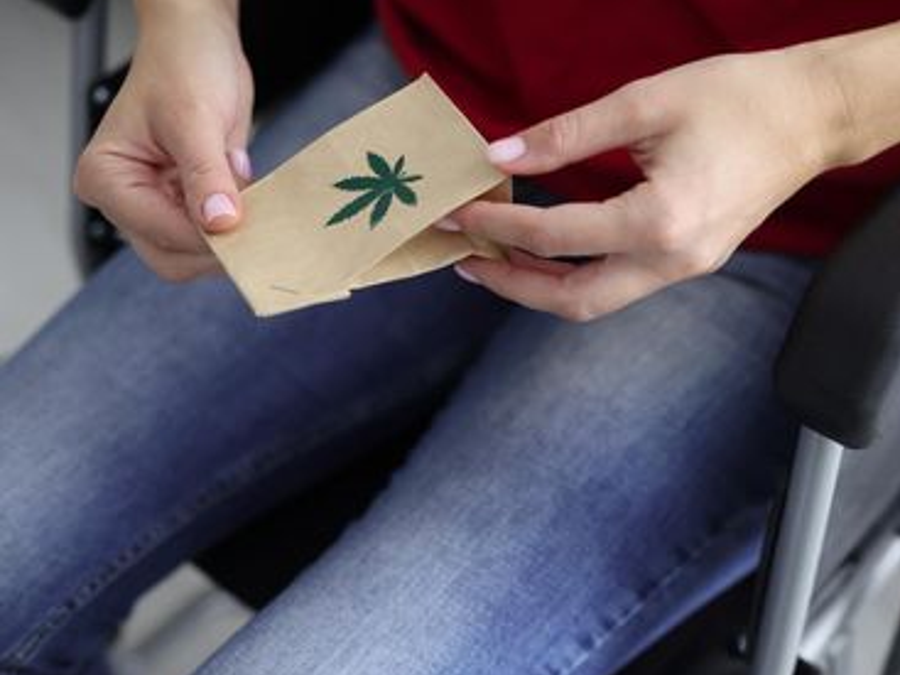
The estimated depth of the brown paper package from the camera is 84.3 cm.
The estimated depth of pixel [599, 455] from the camera is 91.7 cm.
The estimated depth of pixel [349, 467] from the camera is 102.3 cm.
The estimated depth of pixel [177, 50] from the camera is 94.2 cm.
The estimated depth of pixel [629, 536] from the camera is 91.0 cm.
A string stretched from pixel [599, 455] to the brown paper package at [361, 204] would measure 15.0 cm.
Taking depth into account, pixel [349, 467] and pixel [177, 50] are 20.5 cm apart.
